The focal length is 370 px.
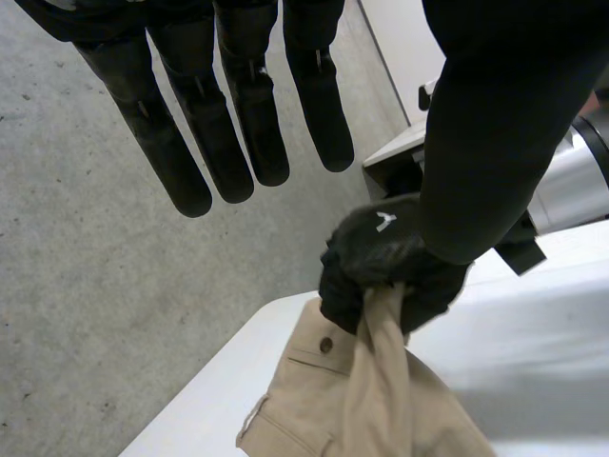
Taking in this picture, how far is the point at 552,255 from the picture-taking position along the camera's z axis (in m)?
0.502

